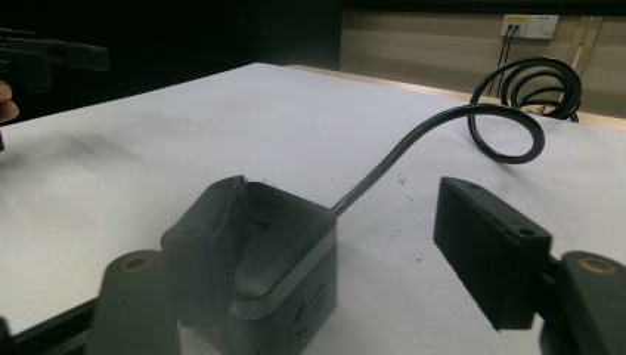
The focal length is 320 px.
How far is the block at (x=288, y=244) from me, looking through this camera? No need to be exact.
126 millimetres

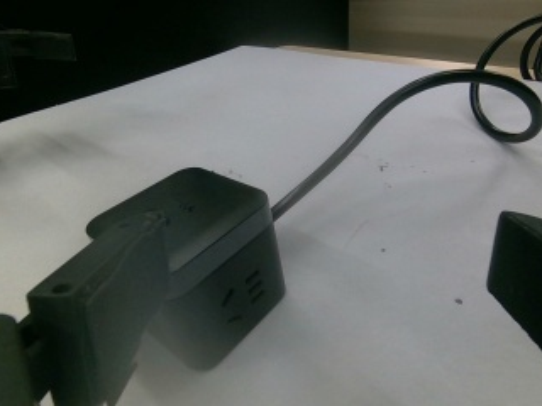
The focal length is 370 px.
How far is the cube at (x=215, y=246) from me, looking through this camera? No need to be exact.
136 millimetres

